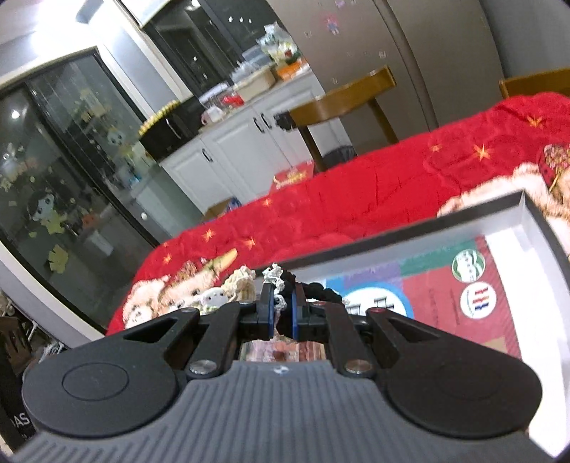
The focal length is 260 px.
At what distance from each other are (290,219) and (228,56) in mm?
1922

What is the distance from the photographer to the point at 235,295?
21.2cm

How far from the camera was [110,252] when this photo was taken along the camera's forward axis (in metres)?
1.51

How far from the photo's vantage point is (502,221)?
17.1 centimetres

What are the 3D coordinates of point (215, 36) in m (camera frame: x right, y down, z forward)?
(-0.519, -1.471, 1.627)

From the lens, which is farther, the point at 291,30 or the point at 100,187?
the point at 100,187

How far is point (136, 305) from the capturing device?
1.514 feet

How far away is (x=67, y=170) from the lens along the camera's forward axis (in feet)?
4.28

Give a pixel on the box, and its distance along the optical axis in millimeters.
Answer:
(410,232), 211 millimeters

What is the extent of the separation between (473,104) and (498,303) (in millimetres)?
1267

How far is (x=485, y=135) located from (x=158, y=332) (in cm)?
40.3

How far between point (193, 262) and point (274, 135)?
4.442 ft

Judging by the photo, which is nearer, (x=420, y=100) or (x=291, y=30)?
(x=291, y=30)

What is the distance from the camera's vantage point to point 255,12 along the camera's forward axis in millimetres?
1447

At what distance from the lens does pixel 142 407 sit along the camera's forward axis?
3.8 centimetres

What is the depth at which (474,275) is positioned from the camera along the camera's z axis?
0.557 feet

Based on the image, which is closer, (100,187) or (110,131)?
(100,187)

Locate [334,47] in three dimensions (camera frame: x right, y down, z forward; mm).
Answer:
(223, -763, 933)
